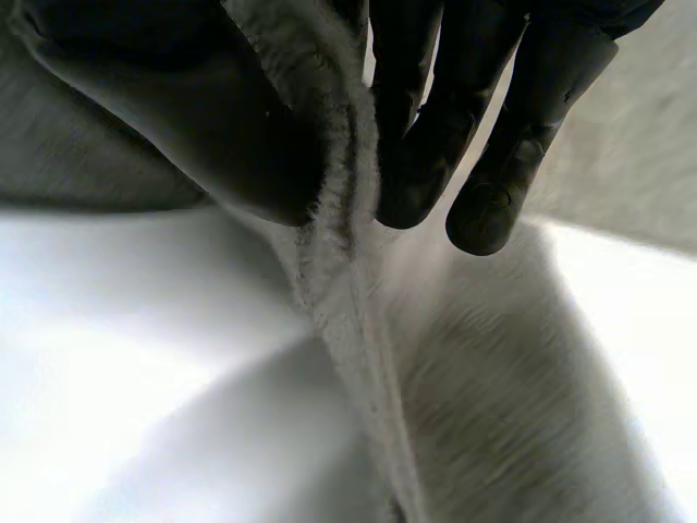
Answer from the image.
Question: How far does the spot at (545, 196) sit from the spot at (635, 206)? (in centimetres) Round it.
Answer: 10cm

Question: Say the depth of the spot at (581, 151). (in centimetres) Round it.
Answer: 51cm

Question: I'd like the distance from the camera to the spot at (608, 118). (in centimetres) Round it.
Answer: 48cm

Question: Would the spot at (639, 248) be more than 24cm from the camera in this shot? True or false?
Answer: true

Question: So how far away from us is the spot at (659, 67) in this picture? (in centimetres) Round it.
Answer: 45cm

Question: Is the spot at (635, 206) more than 100cm from where the picture was taken? True or false?
Answer: false

